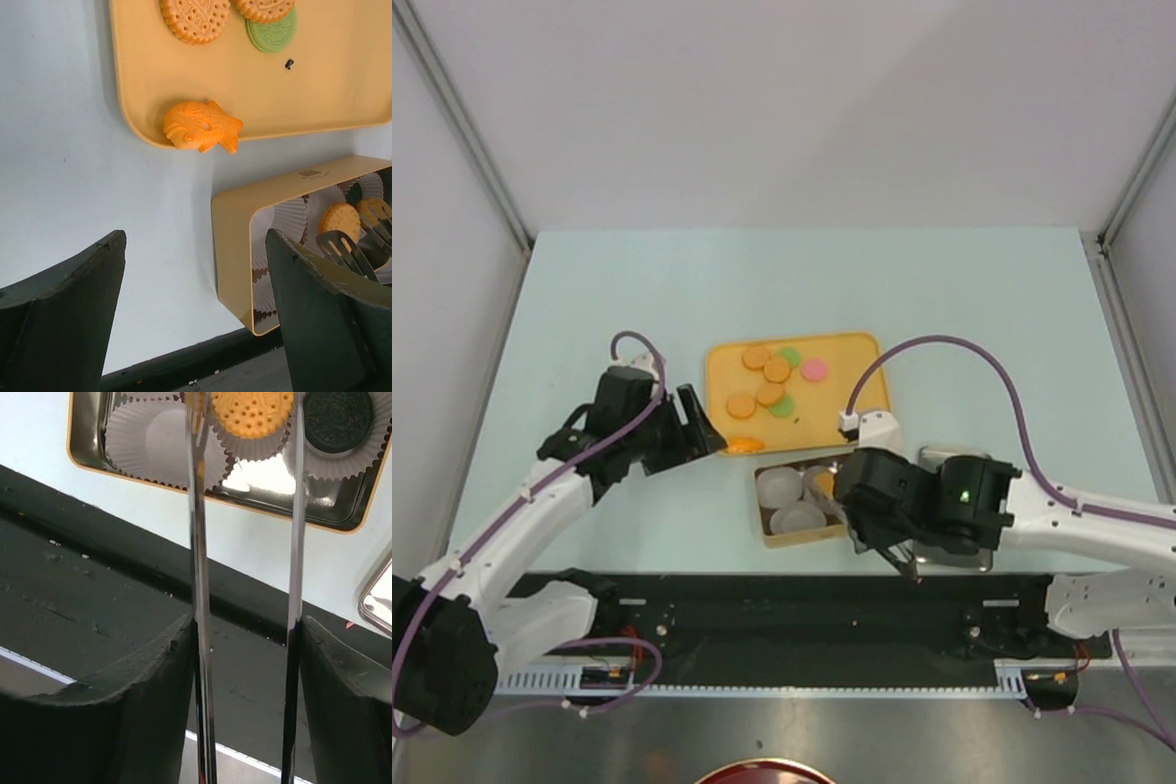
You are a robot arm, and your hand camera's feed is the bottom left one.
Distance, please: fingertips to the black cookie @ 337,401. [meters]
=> 0.159
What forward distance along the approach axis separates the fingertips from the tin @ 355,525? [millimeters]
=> 80
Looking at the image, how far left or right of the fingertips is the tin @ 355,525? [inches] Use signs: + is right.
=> 2.5
